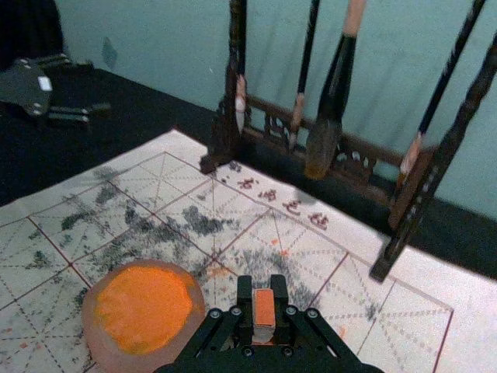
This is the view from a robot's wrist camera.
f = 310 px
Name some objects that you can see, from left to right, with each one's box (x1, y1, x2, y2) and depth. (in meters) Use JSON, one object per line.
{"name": "white calligraphy practice mat", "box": [0, 131, 497, 373], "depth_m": 0.372}
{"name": "round orange paint dish", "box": [82, 260, 205, 373], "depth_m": 0.239}
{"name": "dark wooden brush rack", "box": [200, 0, 497, 282], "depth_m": 0.307}
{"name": "calligraphy brush", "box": [235, 0, 247, 134], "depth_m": 0.358}
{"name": "calligraphy brush", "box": [304, 0, 366, 180], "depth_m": 0.289}
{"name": "calligraphy brush", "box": [397, 0, 485, 190], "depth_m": 0.256}

